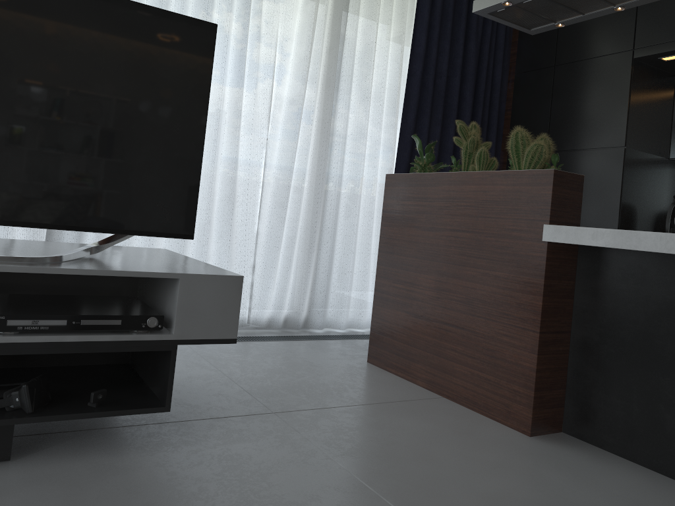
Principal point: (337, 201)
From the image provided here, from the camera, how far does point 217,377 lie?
7.91 ft

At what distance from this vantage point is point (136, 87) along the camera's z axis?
5.78ft

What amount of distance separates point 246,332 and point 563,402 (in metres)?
1.83

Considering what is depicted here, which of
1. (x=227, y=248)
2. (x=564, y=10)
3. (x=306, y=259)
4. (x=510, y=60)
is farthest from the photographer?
(x=510, y=60)

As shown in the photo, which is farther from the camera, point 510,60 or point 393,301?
point 510,60

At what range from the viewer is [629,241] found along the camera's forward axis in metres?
1.80

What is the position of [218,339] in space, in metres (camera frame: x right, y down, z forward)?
(-0.35, 0.40, 1.70)

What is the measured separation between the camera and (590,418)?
208 cm

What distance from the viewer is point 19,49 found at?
1.60 meters

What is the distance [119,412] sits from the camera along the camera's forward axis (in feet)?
5.12

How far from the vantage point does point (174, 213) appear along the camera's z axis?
183 cm

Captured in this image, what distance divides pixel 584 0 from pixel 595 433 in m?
1.83

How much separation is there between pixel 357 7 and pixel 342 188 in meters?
1.16

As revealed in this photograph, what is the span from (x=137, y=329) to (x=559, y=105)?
3.30m

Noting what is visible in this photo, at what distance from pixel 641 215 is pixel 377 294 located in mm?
1867

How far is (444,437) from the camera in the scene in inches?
77.9

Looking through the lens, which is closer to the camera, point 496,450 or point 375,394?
point 496,450

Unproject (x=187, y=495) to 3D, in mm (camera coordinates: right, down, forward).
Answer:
(-362, 709, 1404)

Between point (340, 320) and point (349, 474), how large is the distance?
6.87ft

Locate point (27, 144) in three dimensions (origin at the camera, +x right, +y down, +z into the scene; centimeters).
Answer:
(-86, -16, 161)

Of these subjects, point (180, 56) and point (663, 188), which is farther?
point (663, 188)

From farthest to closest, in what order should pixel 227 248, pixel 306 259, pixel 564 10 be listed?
pixel 306 259 → pixel 227 248 → pixel 564 10

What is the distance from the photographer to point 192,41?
1.85 meters
